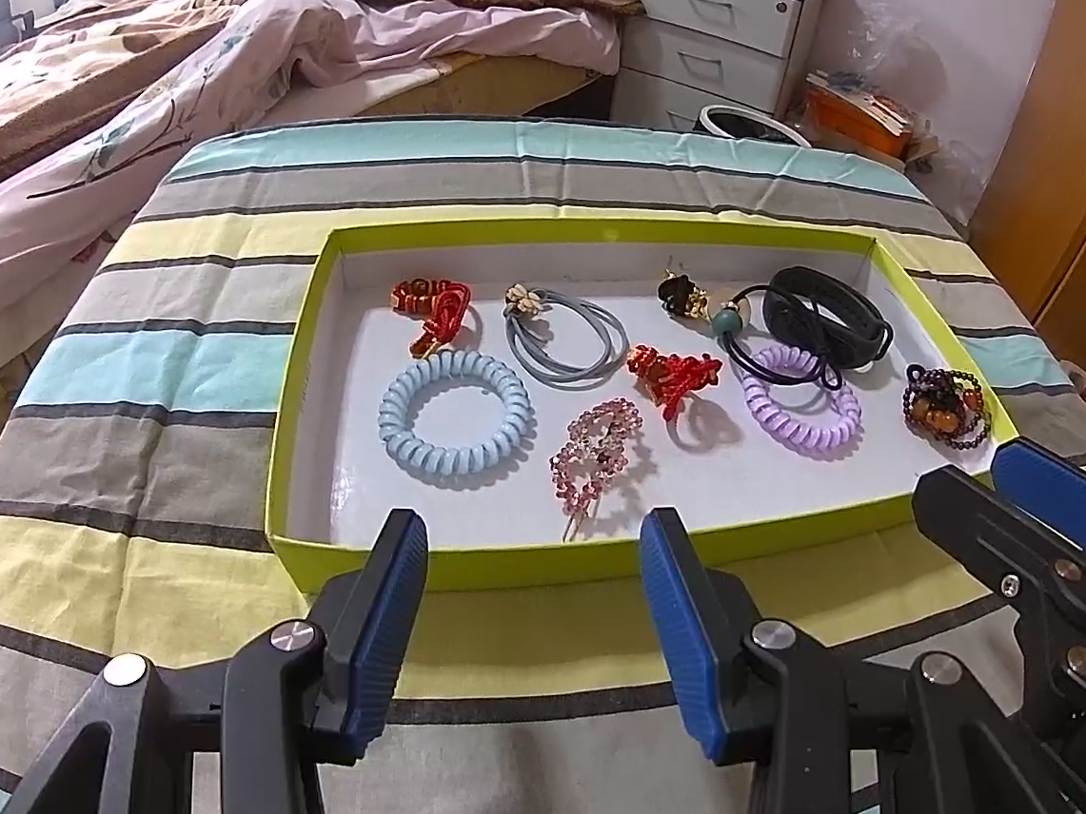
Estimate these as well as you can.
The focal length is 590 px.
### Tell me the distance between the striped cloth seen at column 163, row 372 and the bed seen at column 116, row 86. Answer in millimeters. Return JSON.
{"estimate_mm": 725}

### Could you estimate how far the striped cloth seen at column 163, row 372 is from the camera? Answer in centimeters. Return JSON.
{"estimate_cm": 21.2}

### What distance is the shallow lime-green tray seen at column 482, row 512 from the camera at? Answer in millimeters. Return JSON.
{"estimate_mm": 187}

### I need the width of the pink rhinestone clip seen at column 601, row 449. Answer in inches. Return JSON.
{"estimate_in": 0.9}

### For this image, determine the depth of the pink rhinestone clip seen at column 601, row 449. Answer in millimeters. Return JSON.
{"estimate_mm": 205}

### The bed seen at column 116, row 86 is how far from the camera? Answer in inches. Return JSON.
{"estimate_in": 23.8}

